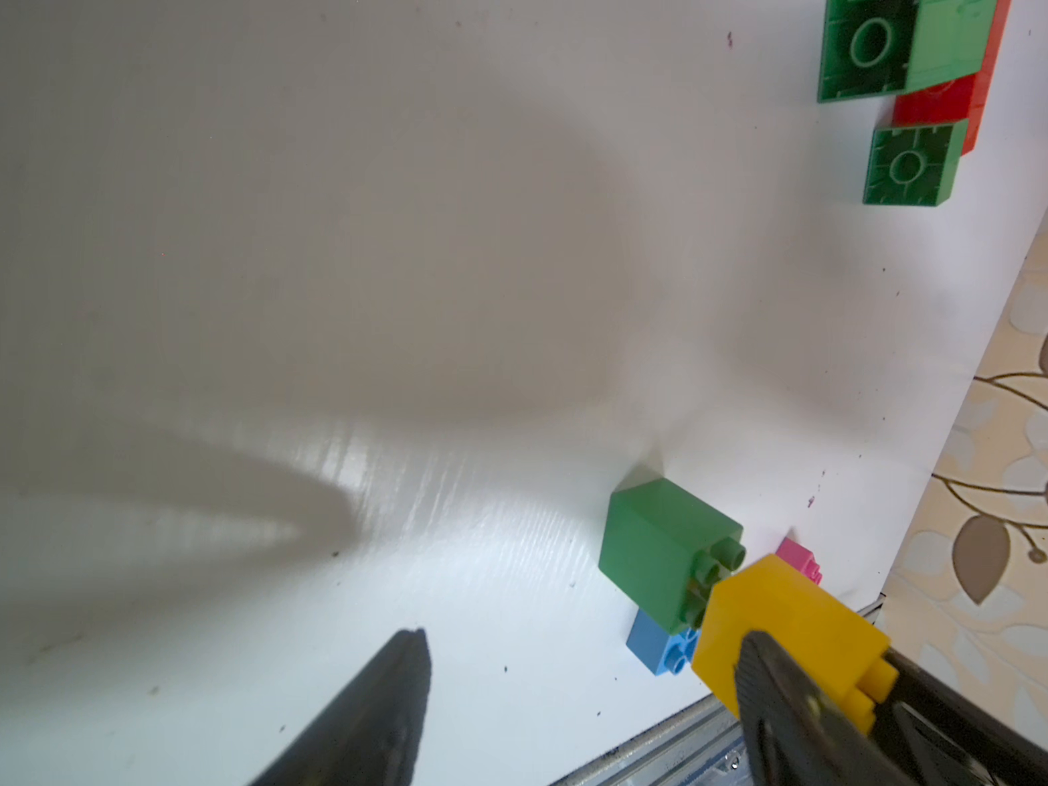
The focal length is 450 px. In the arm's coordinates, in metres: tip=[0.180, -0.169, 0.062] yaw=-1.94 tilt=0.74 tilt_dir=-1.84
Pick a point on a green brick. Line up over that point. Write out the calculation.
Green brick: at (672, 545)
Going straight down, the gripper lands at: (470, 536)
Gap right in the image ≈ 0.054 m
Gap up in the image ≈ -0.013 m
Image right, in the arm's axes = (cos(yaw), sin(yaw)) = (cos(-1.94), sin(-1.94)) = (-0.361, -0.933)
Image up, in the arm's axes = (-sin(yaw), cos(yaw)) = (0.933, -0.361)
Move = gap right × image right + gap up × image up = 0.054 × (-0.361, -0.933) + (-0.013) × (0.933, -0.361) = (-0.032, -0.046) m
Goal = tip + move = (0.180, -0.169) + (-0.032, -0.046) = (0.148, -0.215) m
Distance to move = √((-0.032)² + (-0.046)²) = 0.056 m
Lined up already (within 0.02 m)? 0.056 ≥ 0.02, so no
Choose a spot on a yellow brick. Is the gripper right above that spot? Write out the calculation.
Yellow brick: at (770, 600)
Going straight down, the gripper lands at: (470, 536)
Gap right in the image ≈ 0.064 m
Gap up in the image ≈ -0.020 m
Image right, in the arm's axes = (cos(yaw), sin(yaw)) = (cos(-1.94), sin(-1.94)) = (-0.361, -0.933)
Image up, in the arm's axes = (-sin(yaw), cos(yaw)) = (0.933, -0.361)
Move = gap right × image right + gap up × image up = 0.064 × (-0.361, -0.933) + (-0.020) × (0.933, -0.361) = (-0.042, -0.052) m
Goal = tip + move = (0.180, -0.169) + (-0.042, -0.052) = (0.138, -0.221) m
Distance to move = √((-0.042)² + (-0.052)²) = 0.067 m
Lined up (within 0.02 m)? 0.067 ≥ 0.02, so no
